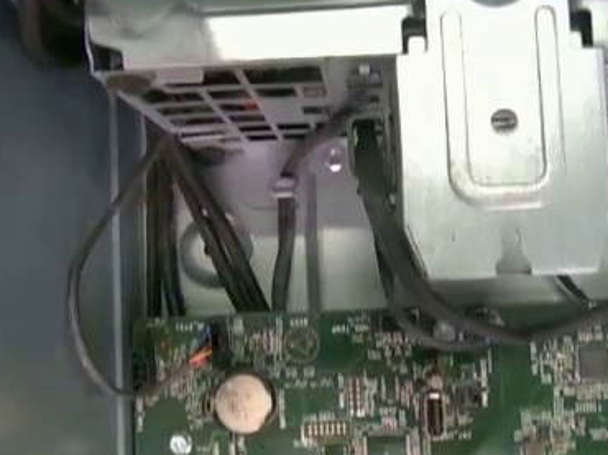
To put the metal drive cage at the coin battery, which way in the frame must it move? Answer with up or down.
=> down
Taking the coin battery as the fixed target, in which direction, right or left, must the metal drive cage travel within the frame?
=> left
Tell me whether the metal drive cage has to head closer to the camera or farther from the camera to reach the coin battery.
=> farther
